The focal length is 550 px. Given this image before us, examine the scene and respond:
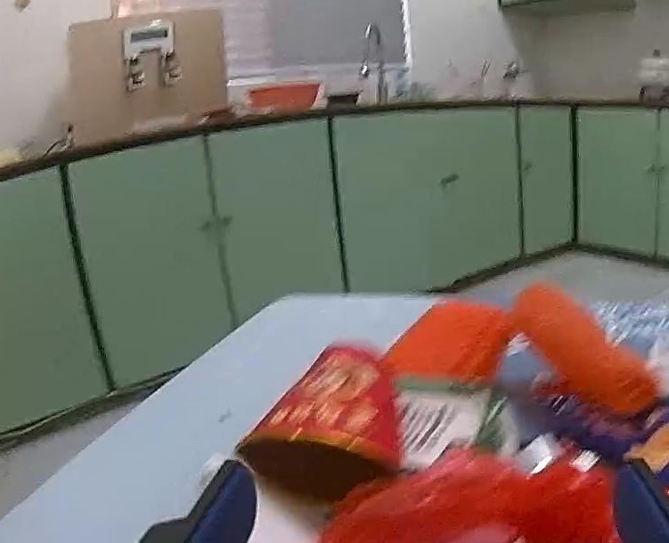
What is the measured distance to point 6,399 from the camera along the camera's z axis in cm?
138.9

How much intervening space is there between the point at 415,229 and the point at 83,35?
1406 mm

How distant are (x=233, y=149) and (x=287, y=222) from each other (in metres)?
0.30

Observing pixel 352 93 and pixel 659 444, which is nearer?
pixel 659 444

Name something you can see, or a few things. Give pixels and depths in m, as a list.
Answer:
- trash (460, 460): 0.205 m
- red cup (335, 423): 0.261 m

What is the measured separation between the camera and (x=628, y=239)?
235.9cm

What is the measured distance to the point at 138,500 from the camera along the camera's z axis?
0.34 metres

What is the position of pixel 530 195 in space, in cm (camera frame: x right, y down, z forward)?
(88.7, -36.4, 239.3)

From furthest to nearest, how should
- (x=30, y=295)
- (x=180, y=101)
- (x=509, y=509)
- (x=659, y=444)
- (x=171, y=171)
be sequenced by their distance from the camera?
(x=180, y=101) > (x=171, y=171) > (x=30, y=295) > (x=659, y=444) > (x=509, y=509)

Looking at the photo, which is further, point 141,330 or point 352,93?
point 352,93

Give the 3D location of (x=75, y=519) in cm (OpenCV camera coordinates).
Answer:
(-18.9, 16.3, 32.3)

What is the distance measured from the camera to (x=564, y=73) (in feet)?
9.84

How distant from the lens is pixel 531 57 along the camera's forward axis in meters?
3.00

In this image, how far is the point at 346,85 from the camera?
1.96 meters

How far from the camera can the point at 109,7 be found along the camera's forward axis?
71.91 inches

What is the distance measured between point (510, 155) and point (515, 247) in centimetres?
42.6

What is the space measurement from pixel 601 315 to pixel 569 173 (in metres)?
2.26

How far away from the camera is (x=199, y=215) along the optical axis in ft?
5.38
